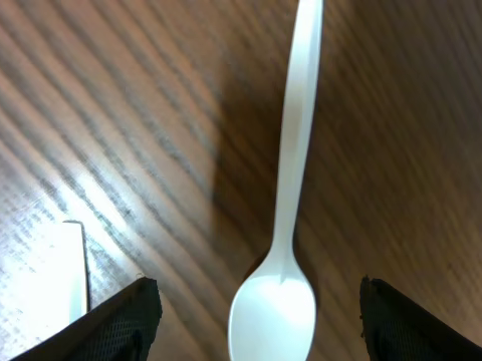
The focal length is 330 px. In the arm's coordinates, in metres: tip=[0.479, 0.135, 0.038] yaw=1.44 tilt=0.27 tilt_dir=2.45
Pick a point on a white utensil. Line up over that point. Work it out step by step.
White utensil: pixel (272, 312)
Going straight down, the gripper lands at: (237, 233)
Gap right in the picture ≈ 0.015 m
Gap up in the picture ≈ -0.035 m
Picture right, in the arm's axes = (cos(yaw), sin(yaw)) = (cos(1.44), sin(1.44)) = (0.130, 0.991)
Picture up, in the arm's axes = (-sin(yaw), cos(yaw)) = (-0.991, 0.130)
Move = gap right · picture right + gap up · picture up = 0.015 · (0.130, 0.991) + (-0.035) · (-0.991, 0.130) = (0.037, 0.010) m
New position = tip + move = (0.479, 0.135) + (0.037, 0.010) = (0.516, 0.145) m
Distance to move = √(0.037² + 0.010²) = 0.038 m
Lined up before the move (within 0.02 m)? 0.038 ≥ 0.02, so no
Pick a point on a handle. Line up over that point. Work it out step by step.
Handle: pixel (306, 40)
Going straight down, the gripper lands at: (237, 233)
Gap right in the picture ≈ 0.027 m
Gap up in the picture ≈ 0.080 m
Picture right, in the arm's axes = (cos(yaw), sin(yaw)) = (cos(1.44), sin(1.44)) = (0.130, 0.991)
Picture up, in the arm's axes = (-sin(yaw), cos(yaw)) = (-0.991, 0.130)
Move = gap right · picture right + gap up · picture up = 0.027 · (0.130, 0.991) + 0.080 · (-0.991, 0.130) = (-0.076, 0.037) m
New position = tip + move = (0.479, 0.135) + (-0.076, 0.037) = (0.403, 0.172) m
Distance to move = √((-0.076)² + 0.037²) = 0.085 m
Lined up before the move (within 0.02 m)? 0.085 ≥ 0.02, so no
